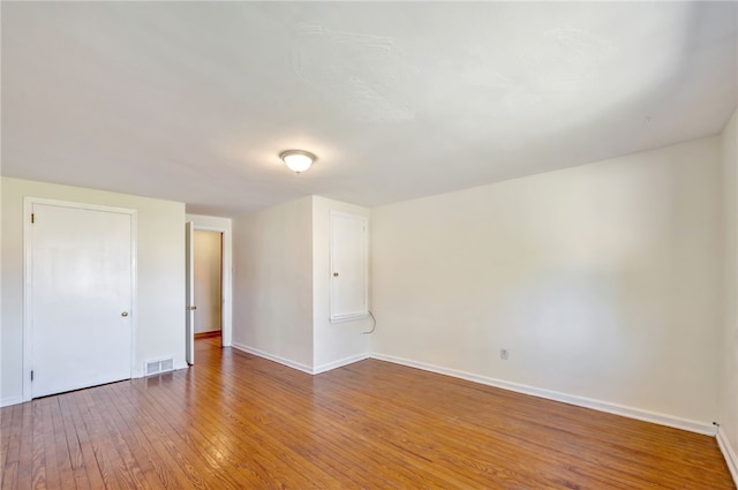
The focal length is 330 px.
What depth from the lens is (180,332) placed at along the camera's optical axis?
4.72 m

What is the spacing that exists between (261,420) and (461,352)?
2.51 metres

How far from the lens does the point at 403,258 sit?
16.3 feet

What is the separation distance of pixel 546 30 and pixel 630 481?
2.75m

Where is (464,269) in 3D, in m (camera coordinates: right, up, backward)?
(1.23, -0.31, -4.27)

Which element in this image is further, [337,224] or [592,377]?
[337,224]

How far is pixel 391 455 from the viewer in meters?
2.48

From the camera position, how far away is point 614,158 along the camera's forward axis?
10.5 ft

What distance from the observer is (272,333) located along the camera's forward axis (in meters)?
5.19

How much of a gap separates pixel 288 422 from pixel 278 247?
273cm

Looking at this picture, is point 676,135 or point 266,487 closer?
point 266,487

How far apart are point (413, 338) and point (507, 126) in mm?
3271

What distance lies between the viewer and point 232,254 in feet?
20.3

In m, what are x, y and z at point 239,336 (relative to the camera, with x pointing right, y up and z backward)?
(-2.34, -1.64, -5.95)

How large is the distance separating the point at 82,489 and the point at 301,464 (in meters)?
1.37

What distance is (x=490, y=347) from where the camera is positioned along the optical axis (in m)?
4.00

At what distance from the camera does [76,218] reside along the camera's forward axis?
3.95 metres

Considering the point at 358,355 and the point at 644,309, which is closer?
the point at 644,309

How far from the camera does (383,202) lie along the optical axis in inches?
197

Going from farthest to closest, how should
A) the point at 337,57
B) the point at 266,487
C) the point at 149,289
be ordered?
the point at 149,289
the point at 266,487
the point at 337,57

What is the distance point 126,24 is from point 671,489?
3.88 meters

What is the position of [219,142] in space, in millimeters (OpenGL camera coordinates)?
(-1190, 818, -2633)

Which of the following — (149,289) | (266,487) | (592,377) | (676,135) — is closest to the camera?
(266,487)
